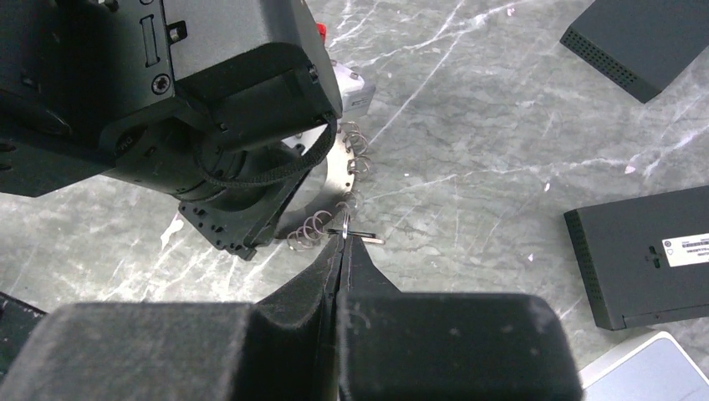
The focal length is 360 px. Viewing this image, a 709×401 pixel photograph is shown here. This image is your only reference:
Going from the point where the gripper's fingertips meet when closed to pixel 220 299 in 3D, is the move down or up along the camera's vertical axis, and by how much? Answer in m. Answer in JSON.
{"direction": "down", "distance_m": 0.079}

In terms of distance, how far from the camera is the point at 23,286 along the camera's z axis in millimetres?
378

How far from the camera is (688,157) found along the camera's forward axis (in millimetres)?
323

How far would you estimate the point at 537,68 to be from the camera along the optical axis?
0.357 meters

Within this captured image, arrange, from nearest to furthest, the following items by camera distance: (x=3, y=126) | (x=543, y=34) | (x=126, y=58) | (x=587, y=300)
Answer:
(x=3, y=126), (x=126, y=58), (x=587, y=300), (x=543, y=34)

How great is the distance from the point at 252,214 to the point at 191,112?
4.59 inches

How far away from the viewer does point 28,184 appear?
0.401 ft

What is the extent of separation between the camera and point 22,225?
1.289ft

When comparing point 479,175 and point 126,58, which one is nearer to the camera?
point 126,58

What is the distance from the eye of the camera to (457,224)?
33.6 cm

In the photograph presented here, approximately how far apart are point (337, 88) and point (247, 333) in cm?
14.6

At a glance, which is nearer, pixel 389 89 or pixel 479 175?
pixel 479 175

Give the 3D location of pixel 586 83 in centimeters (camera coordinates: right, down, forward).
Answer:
(21.8, -11.1, 34.8)

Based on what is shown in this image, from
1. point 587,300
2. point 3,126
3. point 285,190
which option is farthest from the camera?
point 587,300

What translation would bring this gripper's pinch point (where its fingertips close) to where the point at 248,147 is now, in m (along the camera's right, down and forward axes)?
(-0.045, -0.042, 0.015)

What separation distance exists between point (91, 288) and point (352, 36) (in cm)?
37.9

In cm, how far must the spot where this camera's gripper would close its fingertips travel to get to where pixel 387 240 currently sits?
19.5

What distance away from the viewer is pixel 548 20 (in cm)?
36.5

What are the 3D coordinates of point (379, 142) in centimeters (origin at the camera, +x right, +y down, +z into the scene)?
(1.8, -5.6, 36.1)

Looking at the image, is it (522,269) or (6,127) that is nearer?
(6,127)

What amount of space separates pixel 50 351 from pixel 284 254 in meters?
0.325

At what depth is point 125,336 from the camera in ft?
0.104

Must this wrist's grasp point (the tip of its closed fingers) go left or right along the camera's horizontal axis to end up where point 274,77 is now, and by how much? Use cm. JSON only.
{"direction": "left", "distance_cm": 2.7}

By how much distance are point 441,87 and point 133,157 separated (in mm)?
295

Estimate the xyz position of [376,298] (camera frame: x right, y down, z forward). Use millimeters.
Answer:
(1, 9, 34)

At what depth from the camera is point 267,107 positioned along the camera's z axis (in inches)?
5.70

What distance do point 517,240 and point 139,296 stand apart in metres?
0.371
